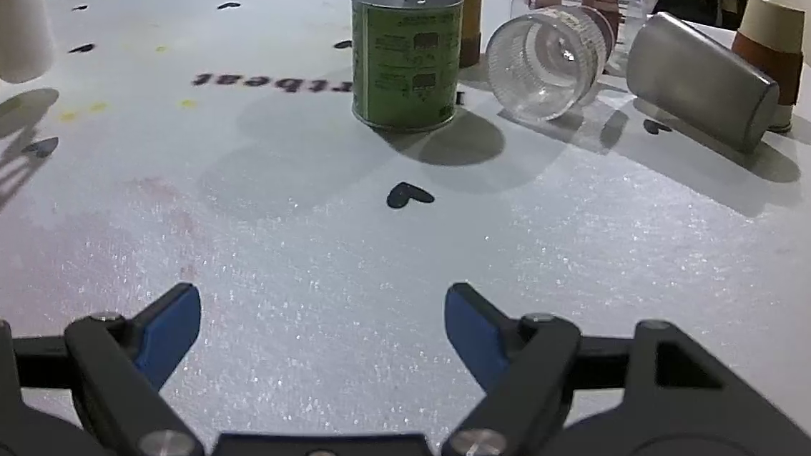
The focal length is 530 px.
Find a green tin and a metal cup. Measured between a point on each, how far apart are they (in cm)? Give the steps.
Green tin: pixel (407, 65), depth ≈ 31.7 cm
Metal cup: pixel (702, 83), depth ≈ 31.1 cm
Difference in the image plane ≈ 22.2 cm
Depth difference = 31.7 - 31.1 = 0.6 cm
Straight-line distance = sqrt(difference in the image plane^2 + depth difference^2) = sqrt(22.2^2 + 0.6^2) = 22.2 cm
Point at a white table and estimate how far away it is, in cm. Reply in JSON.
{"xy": [280, 222], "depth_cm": 26.0}
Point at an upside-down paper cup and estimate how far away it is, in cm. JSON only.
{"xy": [770, 51], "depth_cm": 30.9}
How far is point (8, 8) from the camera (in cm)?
35.6
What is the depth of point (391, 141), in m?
0.328
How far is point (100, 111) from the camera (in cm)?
38.4
